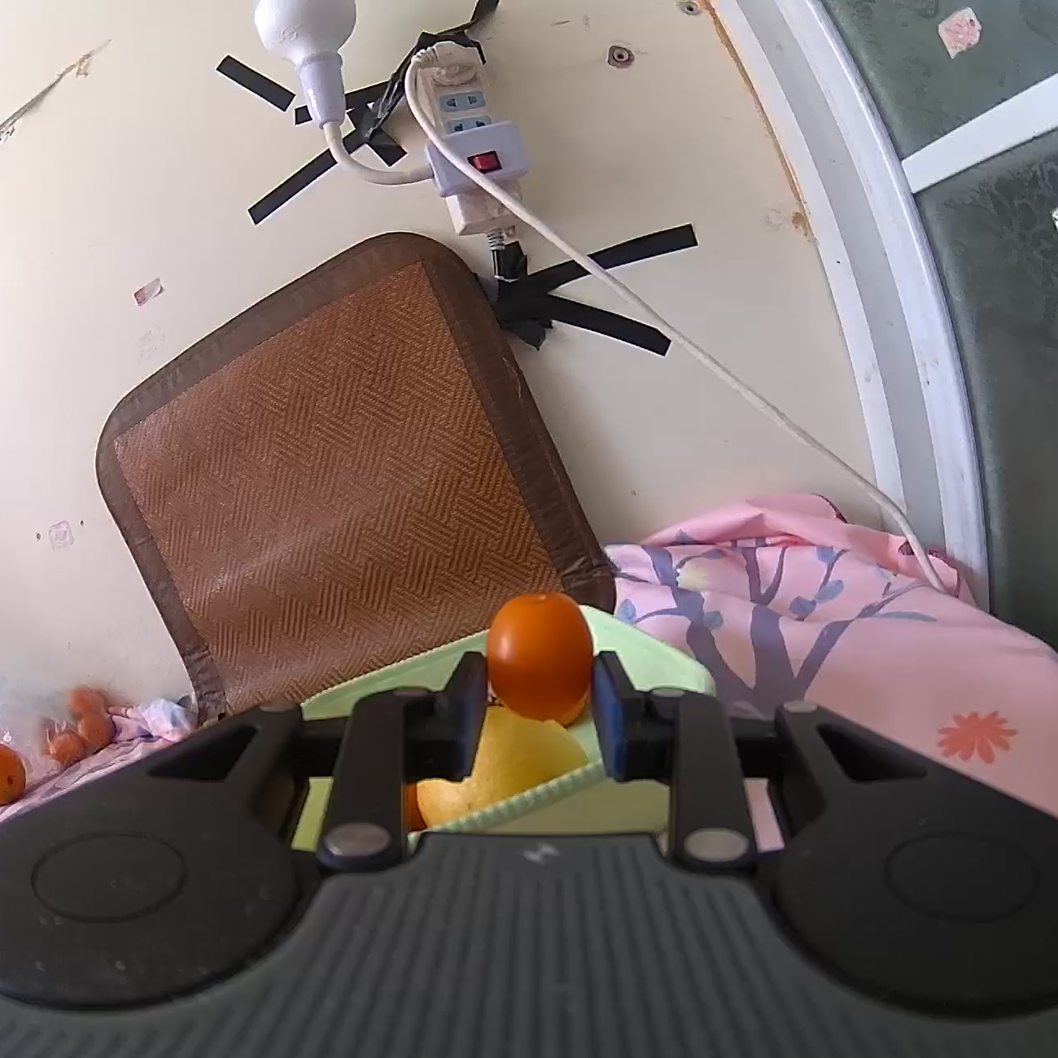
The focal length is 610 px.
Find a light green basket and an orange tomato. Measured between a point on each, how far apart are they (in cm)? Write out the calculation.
Light green basket: at (579, 802), depth ≈ 16.8 cm
Orange tomato: at (539, 640), depth ≈ 14.1 cm
Difference across the image ≈ 5.7 cm
Depth difference = 16.8 - 14.1 = 2.7 cm
Distance = √(difference across the image² + depth difference²) = √(5.7² + 2.7²) = 6.3 cm
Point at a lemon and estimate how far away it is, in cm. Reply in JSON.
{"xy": [520, 754], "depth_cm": 19.7}
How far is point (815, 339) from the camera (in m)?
0.448
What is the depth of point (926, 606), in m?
0.278
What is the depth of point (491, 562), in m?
0.458
